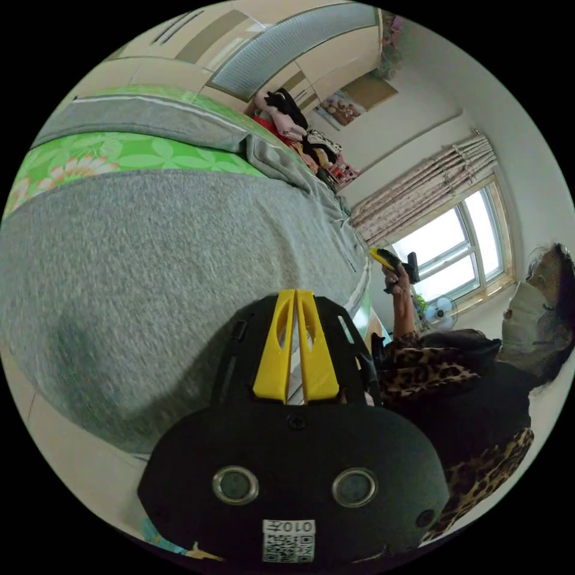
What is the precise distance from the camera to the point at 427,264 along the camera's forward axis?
8.398 ft

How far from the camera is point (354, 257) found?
55.7 centimetres

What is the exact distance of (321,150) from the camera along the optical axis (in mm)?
1511

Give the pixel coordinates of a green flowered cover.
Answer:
[120, 153]

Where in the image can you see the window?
(456, 251)

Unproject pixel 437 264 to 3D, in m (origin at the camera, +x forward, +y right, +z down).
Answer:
(2.456, 2.799, -0.571)

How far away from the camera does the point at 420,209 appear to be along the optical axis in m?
1.704

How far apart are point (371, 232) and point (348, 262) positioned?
203.6 centimetres

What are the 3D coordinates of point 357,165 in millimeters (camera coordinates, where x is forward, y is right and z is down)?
(1863, 939, -1834)

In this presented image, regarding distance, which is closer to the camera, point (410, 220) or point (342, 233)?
point (342, 233)

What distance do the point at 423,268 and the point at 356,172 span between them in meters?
2.171

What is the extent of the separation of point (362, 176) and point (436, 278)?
2.409m

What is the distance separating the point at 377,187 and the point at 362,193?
0.232 m

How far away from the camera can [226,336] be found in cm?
15.2

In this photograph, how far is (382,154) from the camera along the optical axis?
163.8cm

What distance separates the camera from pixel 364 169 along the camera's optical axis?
1.864 meters

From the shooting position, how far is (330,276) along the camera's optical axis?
0.354 meters

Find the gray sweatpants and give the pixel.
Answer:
(150, 269)

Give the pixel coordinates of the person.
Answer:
(461,389)
